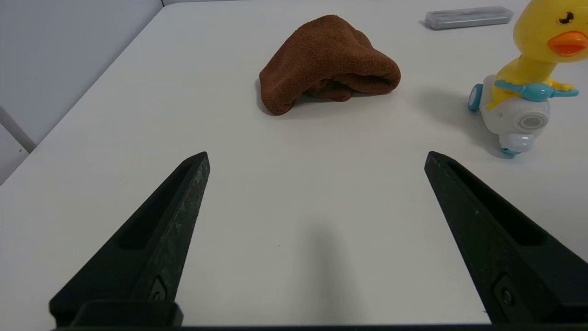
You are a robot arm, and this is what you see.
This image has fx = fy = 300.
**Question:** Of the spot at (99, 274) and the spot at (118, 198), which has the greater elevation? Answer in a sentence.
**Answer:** It's the spot at (99, 274).

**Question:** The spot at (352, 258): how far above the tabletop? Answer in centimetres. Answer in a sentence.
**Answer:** Its height is 0.0 cm.

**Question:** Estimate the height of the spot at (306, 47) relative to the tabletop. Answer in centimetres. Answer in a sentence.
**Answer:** Its height is 5.6 cm.

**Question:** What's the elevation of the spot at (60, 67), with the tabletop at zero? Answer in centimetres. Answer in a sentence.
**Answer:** Its height is 3.5 cm.

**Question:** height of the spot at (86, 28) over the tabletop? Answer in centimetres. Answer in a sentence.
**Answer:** It's 4.9 cm up.

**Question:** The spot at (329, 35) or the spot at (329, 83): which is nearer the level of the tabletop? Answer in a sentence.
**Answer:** The spot at (329, 83) is lower.

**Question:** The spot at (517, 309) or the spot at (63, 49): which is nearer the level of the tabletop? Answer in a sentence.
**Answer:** The spot at (63, 49) is lower.

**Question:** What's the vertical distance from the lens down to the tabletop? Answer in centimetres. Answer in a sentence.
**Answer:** It's 17.5 cm up.

